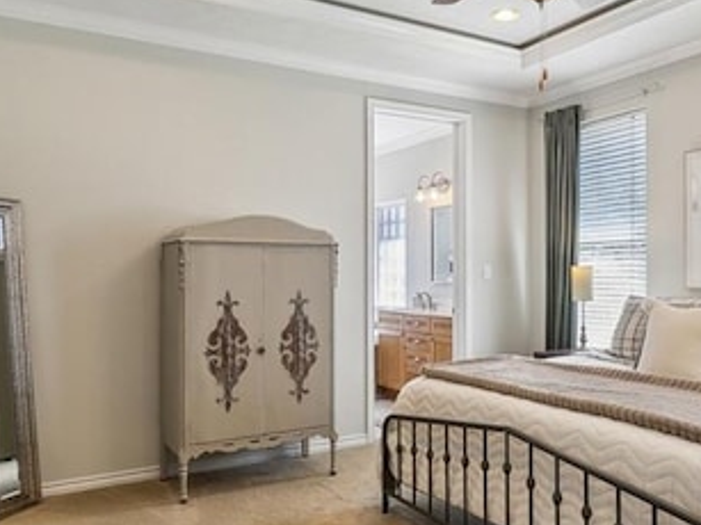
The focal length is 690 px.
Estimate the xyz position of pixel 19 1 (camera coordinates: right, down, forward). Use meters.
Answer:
(-1.73, -1.38, 3.89)

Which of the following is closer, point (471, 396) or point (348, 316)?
point (471, 396)

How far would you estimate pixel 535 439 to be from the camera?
2497 mm

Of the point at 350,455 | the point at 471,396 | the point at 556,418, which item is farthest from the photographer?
the point at 350,455

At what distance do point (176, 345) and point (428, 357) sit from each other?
9.05ft

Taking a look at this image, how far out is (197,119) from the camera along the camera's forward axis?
439cm

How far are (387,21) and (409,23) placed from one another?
0.16m

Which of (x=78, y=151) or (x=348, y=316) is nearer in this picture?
(x=78, y=151)

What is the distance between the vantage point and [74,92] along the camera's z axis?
13.4 ft

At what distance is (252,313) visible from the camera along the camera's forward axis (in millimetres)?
4043

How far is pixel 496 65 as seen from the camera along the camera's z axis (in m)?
4.76

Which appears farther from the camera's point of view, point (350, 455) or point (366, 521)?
point (350, 455)

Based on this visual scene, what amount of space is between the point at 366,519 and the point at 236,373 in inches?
44.7

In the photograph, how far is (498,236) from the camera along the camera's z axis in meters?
5.49

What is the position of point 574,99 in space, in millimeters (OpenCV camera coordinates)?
(1737, -1252, 5204)

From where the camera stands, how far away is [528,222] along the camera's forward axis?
5613 millimetres

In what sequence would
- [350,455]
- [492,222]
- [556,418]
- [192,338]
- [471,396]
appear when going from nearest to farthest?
[556,418] < [471,396] < [192,338] < [350,455] < [492,222]

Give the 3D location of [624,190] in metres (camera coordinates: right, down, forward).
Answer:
(1.97, -0.51, 4.77)

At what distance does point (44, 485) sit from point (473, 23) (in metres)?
3.68

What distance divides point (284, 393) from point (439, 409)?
1289 millimetres

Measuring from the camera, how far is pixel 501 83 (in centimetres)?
519

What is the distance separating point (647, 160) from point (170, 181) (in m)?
3.13

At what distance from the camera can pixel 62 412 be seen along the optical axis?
398 cm
